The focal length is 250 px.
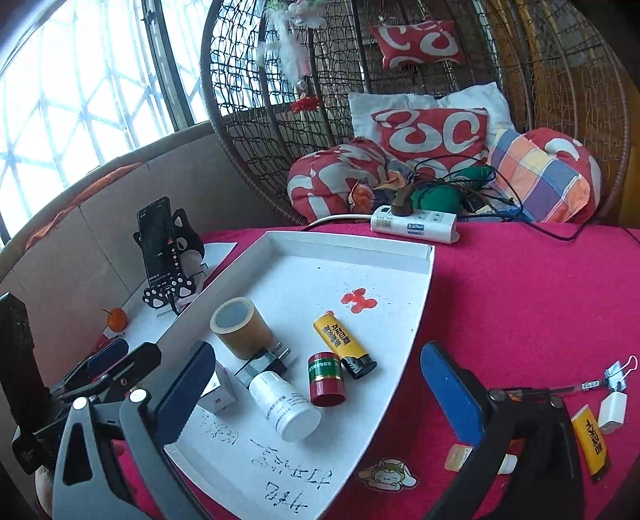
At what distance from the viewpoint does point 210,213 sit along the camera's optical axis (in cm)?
62.8

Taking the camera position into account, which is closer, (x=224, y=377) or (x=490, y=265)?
(x=224, y=377)

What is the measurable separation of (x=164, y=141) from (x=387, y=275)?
623 mm

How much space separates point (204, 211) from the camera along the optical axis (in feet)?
1.994

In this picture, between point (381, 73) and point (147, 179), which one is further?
point (381, 73)

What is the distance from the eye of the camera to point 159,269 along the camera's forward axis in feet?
1.125

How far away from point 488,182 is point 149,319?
78.2 cm

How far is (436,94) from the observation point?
675mm

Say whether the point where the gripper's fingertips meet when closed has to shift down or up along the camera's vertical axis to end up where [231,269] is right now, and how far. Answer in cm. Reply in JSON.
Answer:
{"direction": "up", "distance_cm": 3.7}

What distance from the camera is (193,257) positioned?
1.267 ft

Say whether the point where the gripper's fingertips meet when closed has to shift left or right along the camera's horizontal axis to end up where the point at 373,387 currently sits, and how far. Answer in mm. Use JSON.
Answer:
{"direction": "right", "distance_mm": 46}

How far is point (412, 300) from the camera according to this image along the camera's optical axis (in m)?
0.253

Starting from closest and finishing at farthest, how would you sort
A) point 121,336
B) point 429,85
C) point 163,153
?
point 121,336
point 163,153
point 429,85

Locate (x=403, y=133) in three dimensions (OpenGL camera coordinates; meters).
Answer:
(0.259, 0.411, -0.626)

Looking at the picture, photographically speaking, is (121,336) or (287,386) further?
(121,336)

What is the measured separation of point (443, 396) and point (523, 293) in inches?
8.73

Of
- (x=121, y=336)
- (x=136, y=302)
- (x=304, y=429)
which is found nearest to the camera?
(x=304, y=429)

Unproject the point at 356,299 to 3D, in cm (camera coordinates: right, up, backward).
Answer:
(4.4, -3.3, -27.6)

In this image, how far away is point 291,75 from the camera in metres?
0.469

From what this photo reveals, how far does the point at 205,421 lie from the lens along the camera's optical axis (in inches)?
7.54

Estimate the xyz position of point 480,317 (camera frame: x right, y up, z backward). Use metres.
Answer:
(0.165, -0.048, -0.208)

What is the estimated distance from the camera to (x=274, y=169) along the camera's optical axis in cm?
55.3

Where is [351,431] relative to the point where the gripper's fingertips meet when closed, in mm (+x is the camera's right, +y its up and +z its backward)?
(25, -91, -34)

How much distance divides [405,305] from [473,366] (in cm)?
10.0

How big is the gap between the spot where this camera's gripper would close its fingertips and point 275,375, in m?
0.087

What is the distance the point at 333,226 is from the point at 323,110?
1.737ft

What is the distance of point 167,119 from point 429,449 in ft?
3.216
